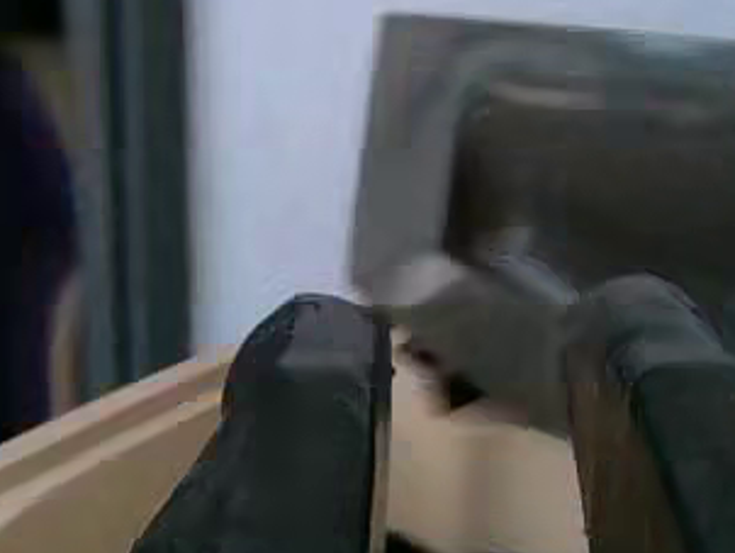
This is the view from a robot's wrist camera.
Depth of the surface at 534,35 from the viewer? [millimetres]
It's about 396 mm away.
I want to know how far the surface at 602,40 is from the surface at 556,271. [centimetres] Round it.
Looks like 10 cm.
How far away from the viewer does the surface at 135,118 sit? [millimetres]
Depth: 790 mm.
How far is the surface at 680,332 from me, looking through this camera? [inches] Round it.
That's 3 in.
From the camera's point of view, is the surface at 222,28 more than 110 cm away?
no
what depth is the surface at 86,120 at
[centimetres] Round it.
The camera is 79 cm from the surface at 86,120.
